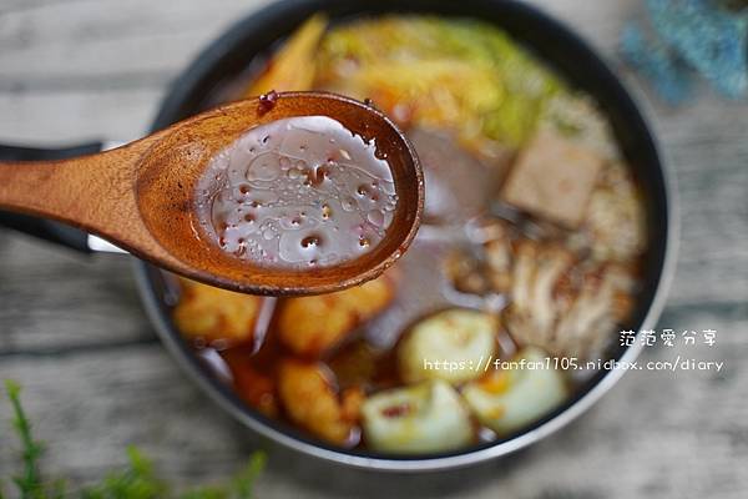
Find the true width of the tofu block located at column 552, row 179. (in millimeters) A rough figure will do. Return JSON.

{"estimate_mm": 39}

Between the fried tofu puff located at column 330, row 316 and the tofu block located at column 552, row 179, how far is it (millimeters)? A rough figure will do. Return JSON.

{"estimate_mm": 99}

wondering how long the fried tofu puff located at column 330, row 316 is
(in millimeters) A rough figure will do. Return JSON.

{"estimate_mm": 46}

